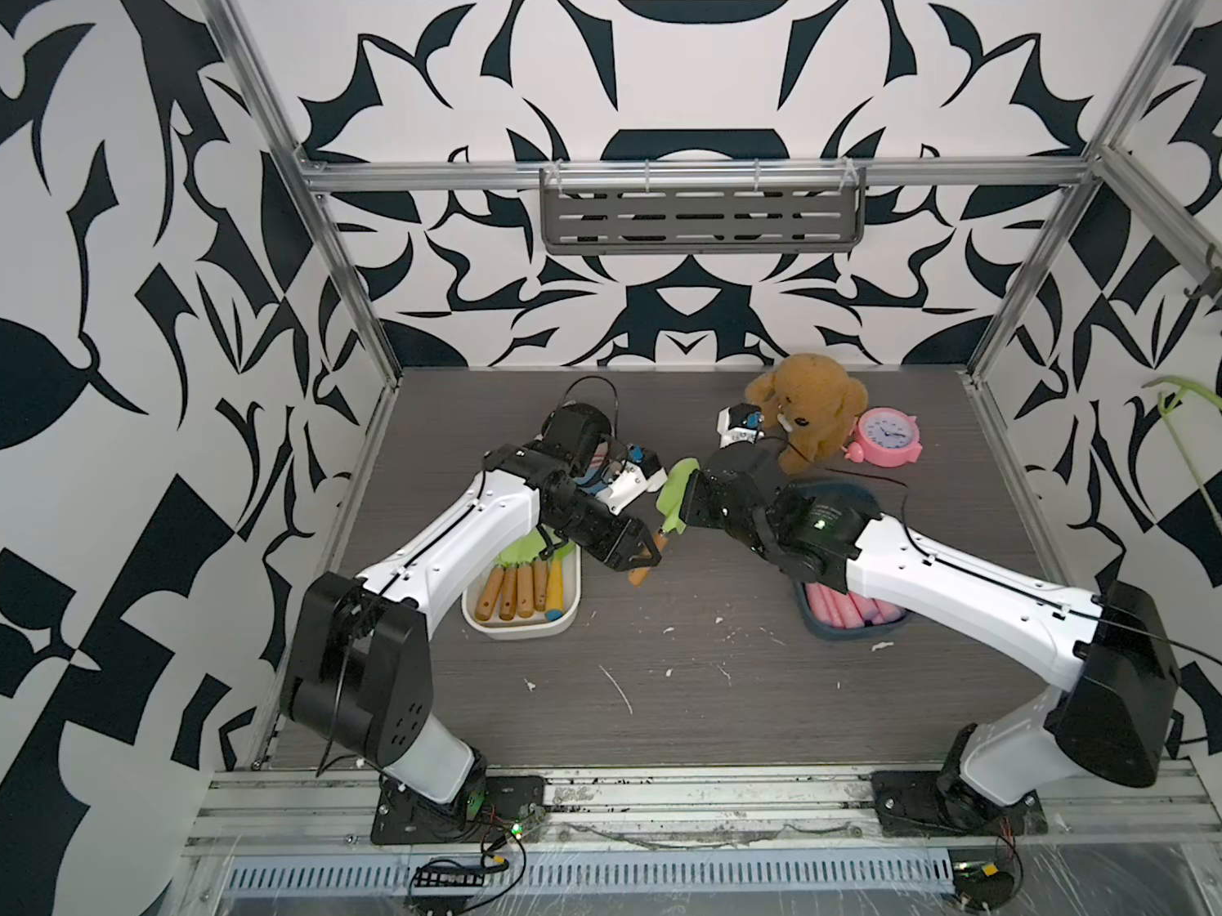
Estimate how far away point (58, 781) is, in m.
0.579
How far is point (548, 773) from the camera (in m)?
0.786
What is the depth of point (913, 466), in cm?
108.8
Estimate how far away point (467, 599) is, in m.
0.868
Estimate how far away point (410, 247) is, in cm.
105.6
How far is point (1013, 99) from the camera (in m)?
0.883
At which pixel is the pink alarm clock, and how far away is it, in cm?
(882, 436), 110.1 cm
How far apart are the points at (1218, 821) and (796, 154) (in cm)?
103.2
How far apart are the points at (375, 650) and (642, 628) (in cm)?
51.6
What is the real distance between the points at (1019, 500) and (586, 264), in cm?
86.4
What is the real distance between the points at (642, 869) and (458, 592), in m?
0.464
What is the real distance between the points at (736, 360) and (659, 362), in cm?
15.6
